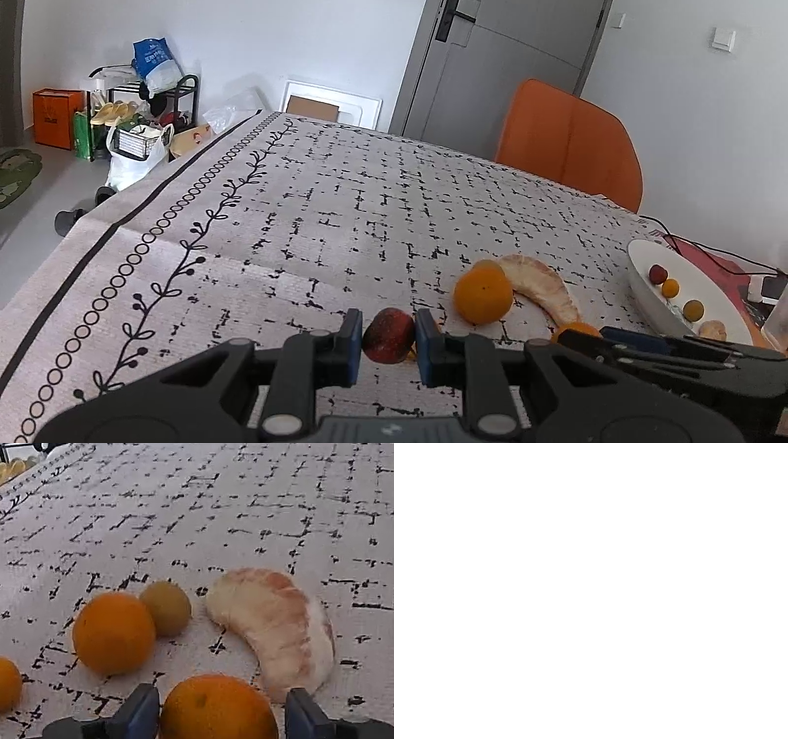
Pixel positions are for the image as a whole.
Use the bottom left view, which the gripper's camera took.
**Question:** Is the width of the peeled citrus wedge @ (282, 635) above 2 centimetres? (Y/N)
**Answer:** Y

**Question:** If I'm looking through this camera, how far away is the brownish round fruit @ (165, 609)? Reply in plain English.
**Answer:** Relative to the camera, the brownish round fruit @ (165, 609) sits at a depth of 23.1 centimetres.

